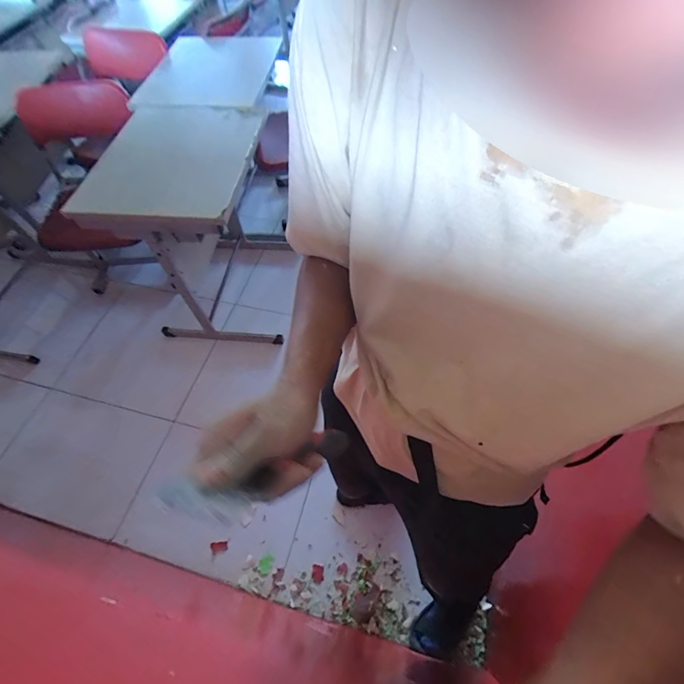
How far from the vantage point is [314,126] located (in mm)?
264

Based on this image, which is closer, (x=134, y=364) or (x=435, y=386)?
(x=435, y=386)

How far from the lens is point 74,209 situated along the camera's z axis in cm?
118.0

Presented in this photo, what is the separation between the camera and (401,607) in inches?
44.26

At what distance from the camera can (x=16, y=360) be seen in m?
1.686

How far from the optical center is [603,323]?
0.726 feet

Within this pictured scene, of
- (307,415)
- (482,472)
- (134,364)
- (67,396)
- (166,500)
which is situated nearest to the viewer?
(307,415)

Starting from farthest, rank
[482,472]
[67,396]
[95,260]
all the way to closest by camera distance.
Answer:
[95,260] > [67,396] > [482,472]

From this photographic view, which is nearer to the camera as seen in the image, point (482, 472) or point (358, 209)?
point (358, 209)

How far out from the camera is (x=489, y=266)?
0.252 meters

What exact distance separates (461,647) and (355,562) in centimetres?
38.0

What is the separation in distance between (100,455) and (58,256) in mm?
1118

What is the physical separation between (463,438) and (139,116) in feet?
5.688

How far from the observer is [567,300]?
0.229 meters

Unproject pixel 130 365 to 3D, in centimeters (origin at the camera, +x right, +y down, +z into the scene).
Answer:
(-93.6, 10.6, 161.2)

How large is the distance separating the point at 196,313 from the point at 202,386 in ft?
1.078

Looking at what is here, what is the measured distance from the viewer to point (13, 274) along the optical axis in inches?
68.58

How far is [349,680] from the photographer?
0.987 metres

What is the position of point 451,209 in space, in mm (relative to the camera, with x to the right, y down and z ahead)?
(72, -86, 239)

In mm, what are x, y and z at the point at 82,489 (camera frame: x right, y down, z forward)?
(-1003, 569, 1411)

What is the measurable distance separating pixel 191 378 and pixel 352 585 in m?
1.024

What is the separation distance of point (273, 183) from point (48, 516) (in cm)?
208.5

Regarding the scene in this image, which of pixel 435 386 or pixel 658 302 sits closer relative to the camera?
pixel 658 302
